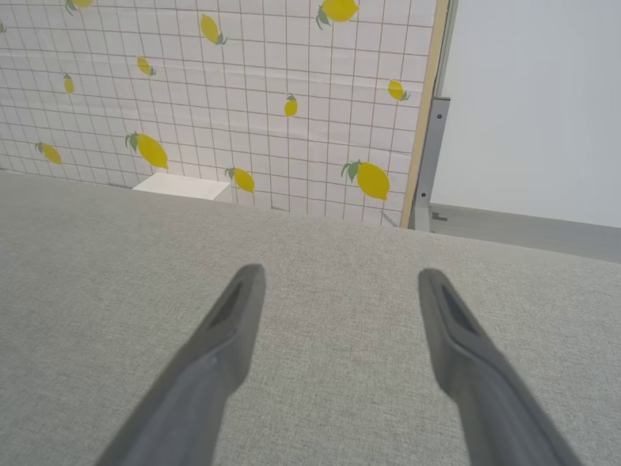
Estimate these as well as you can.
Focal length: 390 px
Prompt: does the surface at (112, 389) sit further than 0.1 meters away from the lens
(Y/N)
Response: Y

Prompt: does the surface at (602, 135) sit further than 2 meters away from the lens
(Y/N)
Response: N

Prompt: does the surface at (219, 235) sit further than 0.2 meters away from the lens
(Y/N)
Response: Y

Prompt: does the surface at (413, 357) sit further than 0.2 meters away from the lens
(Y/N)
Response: Y

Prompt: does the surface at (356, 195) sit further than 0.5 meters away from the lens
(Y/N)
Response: Y

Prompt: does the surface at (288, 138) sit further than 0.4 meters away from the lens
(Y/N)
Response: Y

